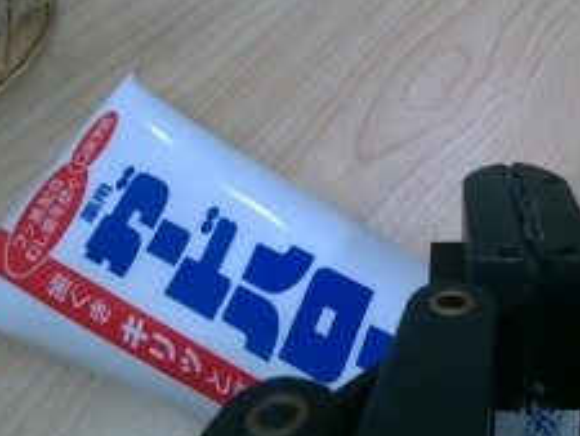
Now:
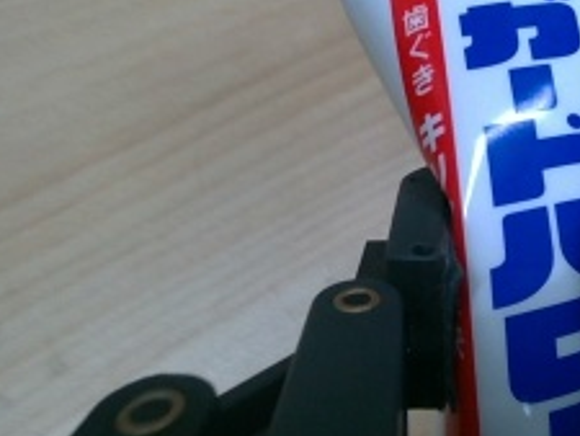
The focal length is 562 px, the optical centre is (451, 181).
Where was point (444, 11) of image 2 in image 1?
moved
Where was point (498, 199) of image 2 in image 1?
moved
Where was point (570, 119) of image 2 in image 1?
moved
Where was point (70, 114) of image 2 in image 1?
out of view
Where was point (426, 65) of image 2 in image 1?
moved
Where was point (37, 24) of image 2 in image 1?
out of view
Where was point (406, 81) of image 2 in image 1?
moved
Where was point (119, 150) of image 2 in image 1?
out of view
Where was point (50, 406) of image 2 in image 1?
out of view
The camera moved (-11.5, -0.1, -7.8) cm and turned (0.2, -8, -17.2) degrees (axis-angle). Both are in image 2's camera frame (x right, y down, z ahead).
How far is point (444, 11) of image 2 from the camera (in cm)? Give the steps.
Match in image 1: it moved, so can't triangulate
Depth by eye ~ 8.8 cm
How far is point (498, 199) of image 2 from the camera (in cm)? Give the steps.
Match in image 1: it moved, so can't triangulate
Depth by eye ~ 8.6 cm
